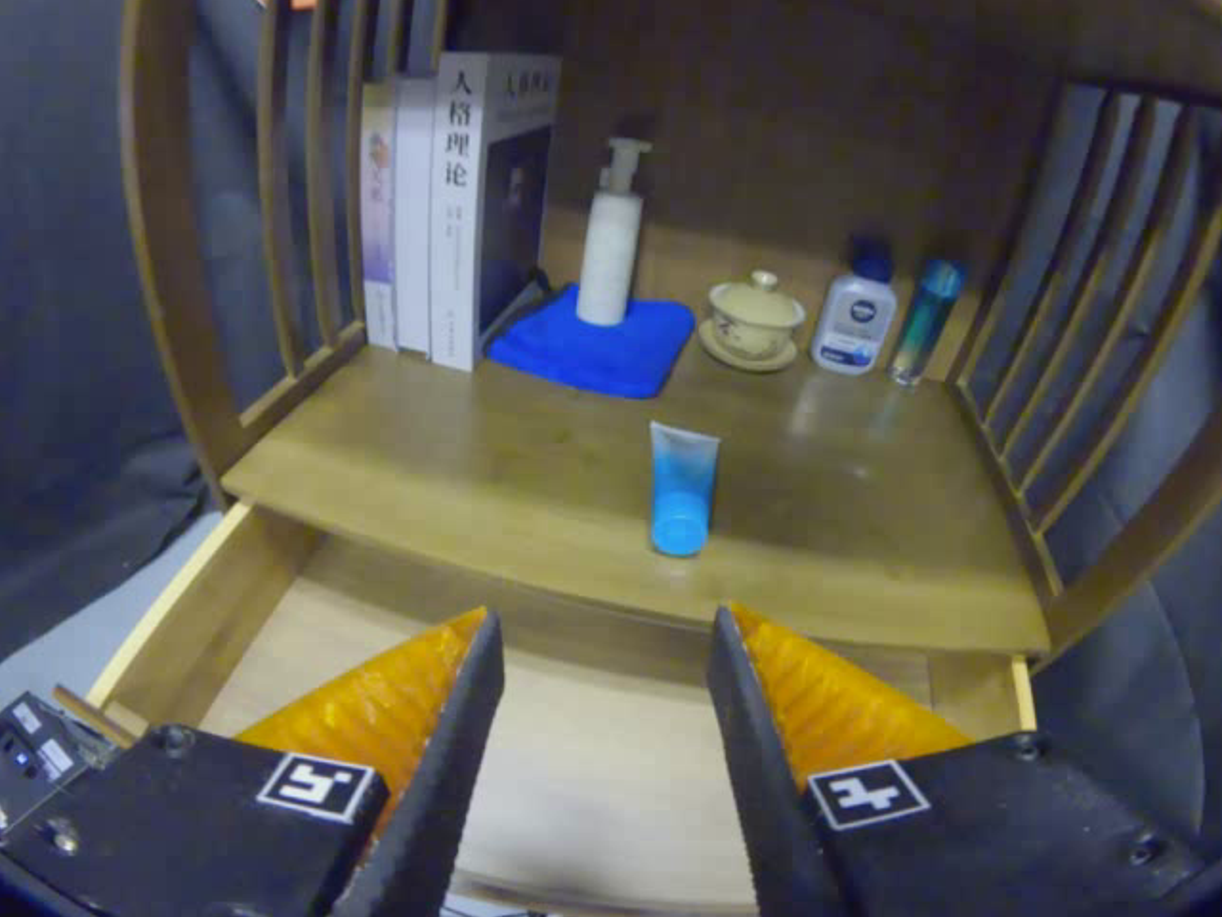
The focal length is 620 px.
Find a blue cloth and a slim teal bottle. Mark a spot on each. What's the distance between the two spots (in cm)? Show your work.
Blue cloth: at (579, 354), depth: about 48.6 cm
Slim teal bottle: at (944, 277), depth: about 47.7 cm
Offset across the image: about 32.3 cm
Depth offset = 48.6 - 47.7 = 0.9 cm
Distance = sqrt(offset across the image^2 + depth offset^2) = sqrt(32.3^2 + 0.9^2) = 32.3 cm
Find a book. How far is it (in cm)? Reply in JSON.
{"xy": [495, 106], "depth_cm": 37.5}
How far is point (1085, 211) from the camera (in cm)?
33.3
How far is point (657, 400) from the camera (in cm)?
47.0
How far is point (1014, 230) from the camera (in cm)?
45.3
